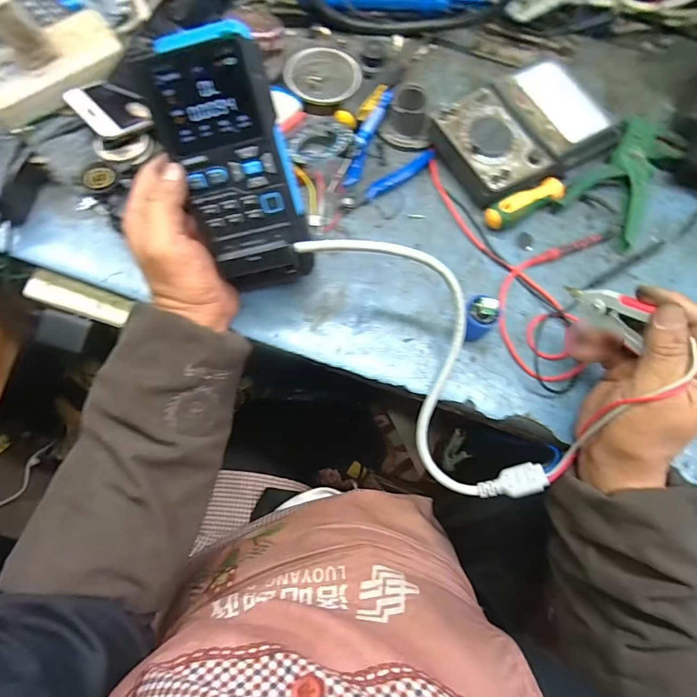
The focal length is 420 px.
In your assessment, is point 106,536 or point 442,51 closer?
point 106,536

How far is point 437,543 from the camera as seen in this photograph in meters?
0.40

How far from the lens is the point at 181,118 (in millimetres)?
300

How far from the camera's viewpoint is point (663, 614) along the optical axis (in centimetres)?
29.3

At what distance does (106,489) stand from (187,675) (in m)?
0.13

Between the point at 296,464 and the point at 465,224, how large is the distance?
784 millimetres

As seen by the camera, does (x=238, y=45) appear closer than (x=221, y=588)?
Yes

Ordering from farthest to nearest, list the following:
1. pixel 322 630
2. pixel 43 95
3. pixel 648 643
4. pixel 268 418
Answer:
pixel 268 418 > pixel 43 95 > pixel 648 643 > pixel 322 630

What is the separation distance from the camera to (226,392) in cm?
35.4

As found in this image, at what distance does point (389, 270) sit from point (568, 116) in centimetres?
25.6

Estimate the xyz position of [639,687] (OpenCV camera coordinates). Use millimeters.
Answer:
(206, 240, 296)

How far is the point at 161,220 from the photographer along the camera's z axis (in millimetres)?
294

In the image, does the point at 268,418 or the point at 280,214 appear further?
the point at 268,418

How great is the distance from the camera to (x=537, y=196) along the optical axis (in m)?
0.42

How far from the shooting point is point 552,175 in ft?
1.43

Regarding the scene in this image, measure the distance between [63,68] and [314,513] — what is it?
1.694 feet

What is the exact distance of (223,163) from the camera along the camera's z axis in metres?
0.32

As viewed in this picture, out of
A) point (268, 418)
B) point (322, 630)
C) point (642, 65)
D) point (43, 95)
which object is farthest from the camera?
point (268, 418)

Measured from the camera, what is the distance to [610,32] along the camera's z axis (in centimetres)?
52.7

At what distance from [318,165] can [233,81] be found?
5.75 inches

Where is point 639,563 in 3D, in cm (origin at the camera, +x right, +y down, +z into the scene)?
(20.5, 15.2, 29.5)

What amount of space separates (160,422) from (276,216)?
7.21 inches

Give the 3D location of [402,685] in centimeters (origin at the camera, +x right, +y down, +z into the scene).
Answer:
(2.8, 17.9, 22.2)
